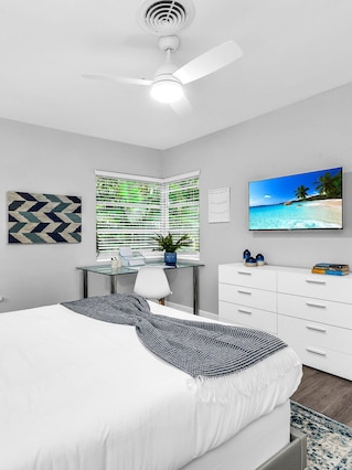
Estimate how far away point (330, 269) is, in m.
2.958
